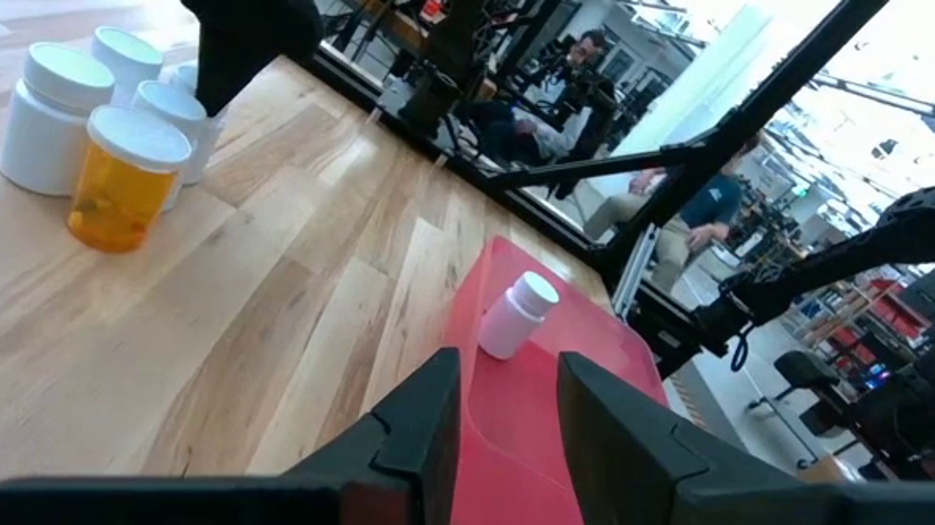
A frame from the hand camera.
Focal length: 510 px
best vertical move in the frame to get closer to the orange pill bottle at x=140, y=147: up
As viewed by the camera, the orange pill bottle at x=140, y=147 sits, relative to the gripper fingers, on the left.
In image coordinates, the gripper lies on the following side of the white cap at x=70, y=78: right.
